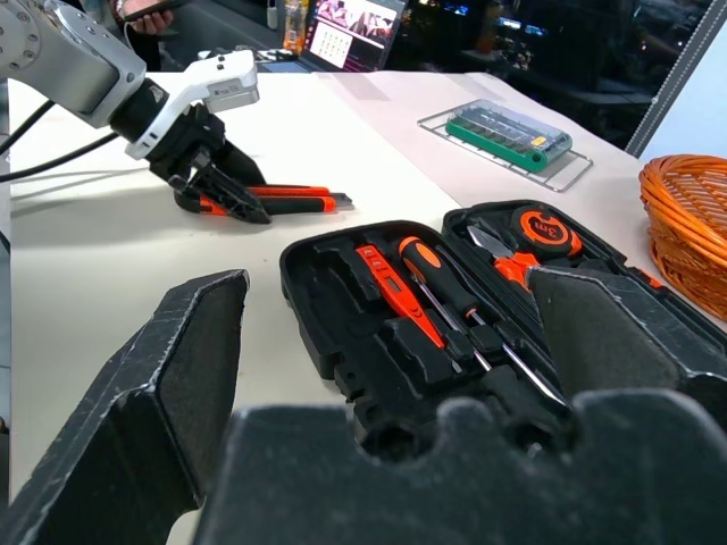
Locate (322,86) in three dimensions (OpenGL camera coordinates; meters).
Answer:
(-0.056, 0.274, -0.671)

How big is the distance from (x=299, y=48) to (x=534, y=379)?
40.02 inches

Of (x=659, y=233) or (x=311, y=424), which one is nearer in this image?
(x=311, y=424)

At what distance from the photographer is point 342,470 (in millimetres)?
44

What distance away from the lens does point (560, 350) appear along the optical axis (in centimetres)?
8.8

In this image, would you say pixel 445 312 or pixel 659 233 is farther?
pixel 659 233

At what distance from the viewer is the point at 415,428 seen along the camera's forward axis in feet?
0.17

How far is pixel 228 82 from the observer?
315mm

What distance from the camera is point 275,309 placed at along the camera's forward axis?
0.31 metres

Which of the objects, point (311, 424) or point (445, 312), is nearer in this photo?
point (311, 424)

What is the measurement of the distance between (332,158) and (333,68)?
65.7 cm

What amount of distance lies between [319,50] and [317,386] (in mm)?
989

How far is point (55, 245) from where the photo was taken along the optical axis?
31.8 cm

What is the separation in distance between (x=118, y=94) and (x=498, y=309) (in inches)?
11.72

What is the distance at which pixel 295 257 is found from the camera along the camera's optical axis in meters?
0.32

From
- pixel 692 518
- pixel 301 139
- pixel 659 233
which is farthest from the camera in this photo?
pixel 301 139

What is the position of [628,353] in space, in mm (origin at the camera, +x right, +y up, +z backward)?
(40, -12, -66)

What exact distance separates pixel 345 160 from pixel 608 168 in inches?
14.78

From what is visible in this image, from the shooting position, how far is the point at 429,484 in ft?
0.14

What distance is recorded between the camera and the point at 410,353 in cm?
27.2

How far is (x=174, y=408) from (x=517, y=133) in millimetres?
587

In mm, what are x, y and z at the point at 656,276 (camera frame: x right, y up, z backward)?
(271, -6, -410)

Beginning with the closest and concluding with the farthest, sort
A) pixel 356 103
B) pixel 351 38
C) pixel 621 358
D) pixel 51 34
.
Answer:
pixel 621 358 < pixel 51 34 < pixel 356 103 < pixel 351 38
